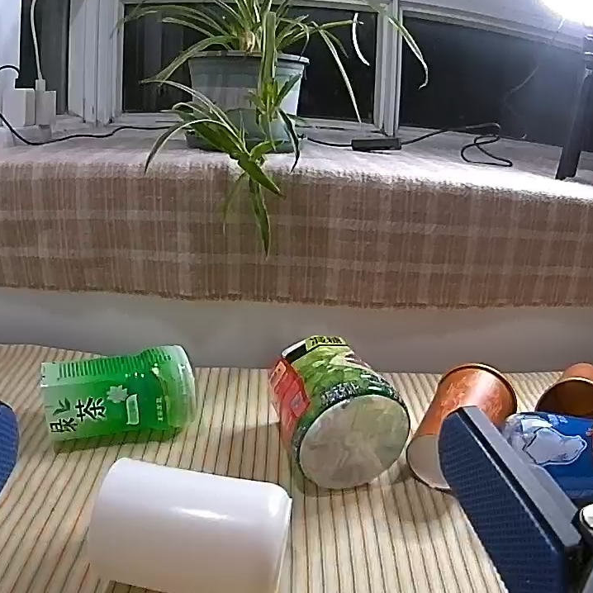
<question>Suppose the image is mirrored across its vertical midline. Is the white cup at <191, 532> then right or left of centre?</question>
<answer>right</answer>
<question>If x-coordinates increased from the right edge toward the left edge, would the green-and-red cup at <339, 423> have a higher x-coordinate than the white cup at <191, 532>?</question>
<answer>no</answer>
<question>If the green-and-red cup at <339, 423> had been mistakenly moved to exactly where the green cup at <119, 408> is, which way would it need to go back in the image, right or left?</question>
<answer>right</answer>
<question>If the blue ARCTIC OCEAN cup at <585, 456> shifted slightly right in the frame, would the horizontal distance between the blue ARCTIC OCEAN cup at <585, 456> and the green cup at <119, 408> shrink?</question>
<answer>no</answer>
